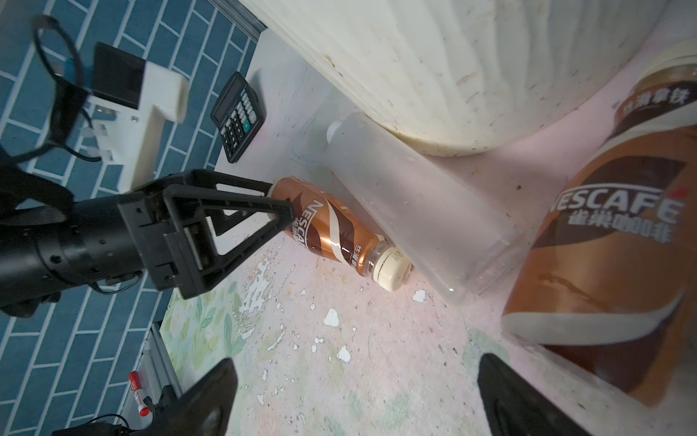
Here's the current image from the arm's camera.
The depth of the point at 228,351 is 36.7 cm.
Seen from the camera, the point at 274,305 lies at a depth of 32.2 cm.
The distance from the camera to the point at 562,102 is 15.5 cm.
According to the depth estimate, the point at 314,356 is 26.2 cm from the camera.
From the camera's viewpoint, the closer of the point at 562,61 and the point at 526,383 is the point at 526,383.
